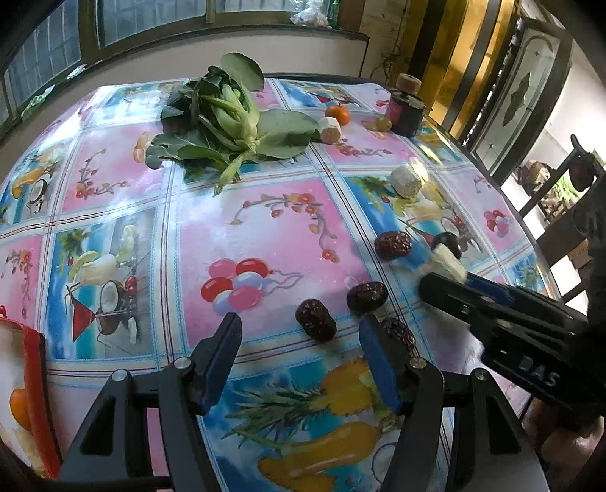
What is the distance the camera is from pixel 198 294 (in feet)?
0.419

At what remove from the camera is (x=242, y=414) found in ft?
0.318

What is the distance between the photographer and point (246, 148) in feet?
0.624

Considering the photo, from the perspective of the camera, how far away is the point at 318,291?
13.9 centimetres

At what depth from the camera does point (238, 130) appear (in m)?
0.183

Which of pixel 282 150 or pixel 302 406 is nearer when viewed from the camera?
pixel 302 406

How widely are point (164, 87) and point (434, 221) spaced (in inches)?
15.59

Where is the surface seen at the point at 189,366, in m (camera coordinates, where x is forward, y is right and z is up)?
(0.070, -0.040, -0.040)

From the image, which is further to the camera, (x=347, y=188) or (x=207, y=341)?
(x=347, y=188)

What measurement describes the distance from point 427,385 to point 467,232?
0.181 m

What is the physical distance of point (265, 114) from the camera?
0.808 feet

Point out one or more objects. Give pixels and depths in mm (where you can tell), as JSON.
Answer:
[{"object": "red-rimmed white tray", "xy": [32, 379]}, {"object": "dark red date", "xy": [315, 326], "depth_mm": 115}]

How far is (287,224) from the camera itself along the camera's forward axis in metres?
0.162

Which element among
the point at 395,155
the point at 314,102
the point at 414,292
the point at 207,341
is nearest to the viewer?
the point at 207,341

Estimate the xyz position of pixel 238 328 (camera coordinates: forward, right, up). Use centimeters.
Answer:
(10.7, -3.0, -3.6)

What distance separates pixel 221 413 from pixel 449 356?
14.3cm

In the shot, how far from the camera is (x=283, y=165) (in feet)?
0.646

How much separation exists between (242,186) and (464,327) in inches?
7.98
